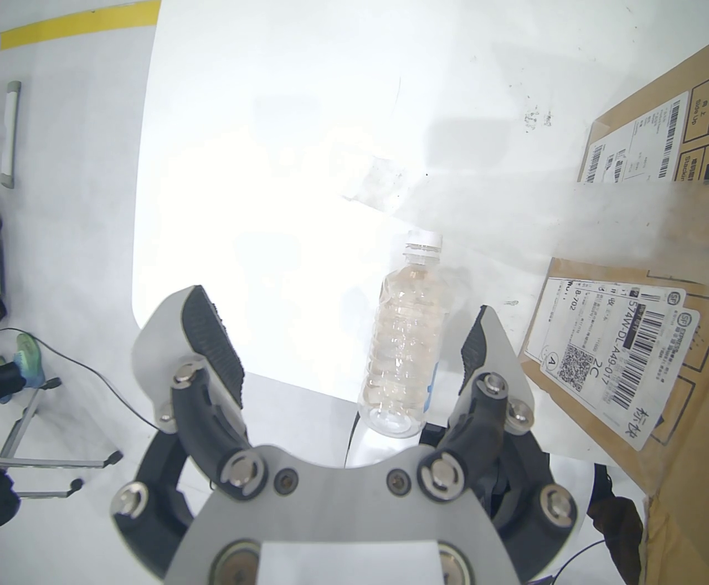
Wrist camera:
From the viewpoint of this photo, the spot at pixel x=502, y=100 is 224 mm away.
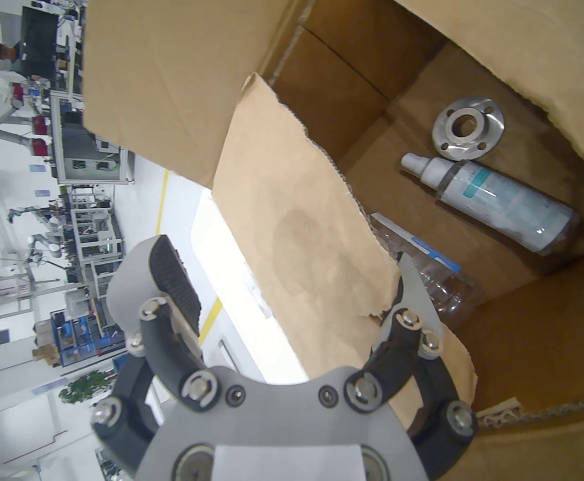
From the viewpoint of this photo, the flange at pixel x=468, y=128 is 185 mm away.
